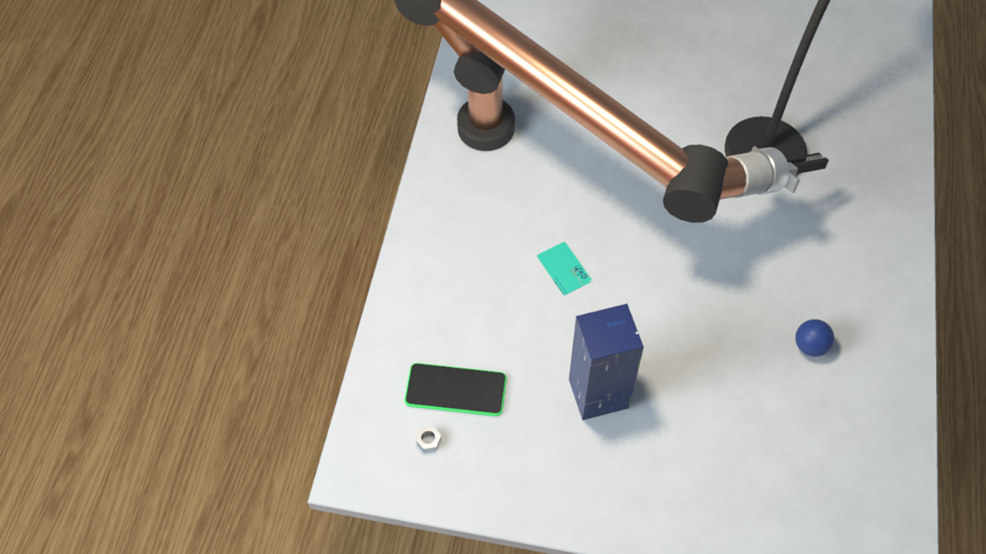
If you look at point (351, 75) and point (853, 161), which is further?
point (351, 75)

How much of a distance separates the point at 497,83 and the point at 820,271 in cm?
59.1

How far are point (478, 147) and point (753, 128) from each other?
1.535 feet

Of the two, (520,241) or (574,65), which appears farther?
(574,65)

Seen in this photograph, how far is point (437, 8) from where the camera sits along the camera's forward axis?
1.605 m

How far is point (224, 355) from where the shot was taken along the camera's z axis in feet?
8.643

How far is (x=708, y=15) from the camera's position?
2.012m

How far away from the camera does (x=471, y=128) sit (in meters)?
1.841

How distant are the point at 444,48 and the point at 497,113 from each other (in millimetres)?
238

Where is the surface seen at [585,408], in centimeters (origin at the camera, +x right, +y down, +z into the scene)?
(13.3, 18.9, 157.1)

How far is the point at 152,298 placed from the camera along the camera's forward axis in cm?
271.6

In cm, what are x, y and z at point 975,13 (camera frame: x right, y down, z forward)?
(139.7, -76.4, 316.8)

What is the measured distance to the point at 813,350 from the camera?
162.1 cm

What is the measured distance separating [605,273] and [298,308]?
116.9 cm

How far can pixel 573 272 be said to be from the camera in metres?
1.736

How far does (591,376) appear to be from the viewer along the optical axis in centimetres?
148.1

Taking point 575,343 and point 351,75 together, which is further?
point 351,75
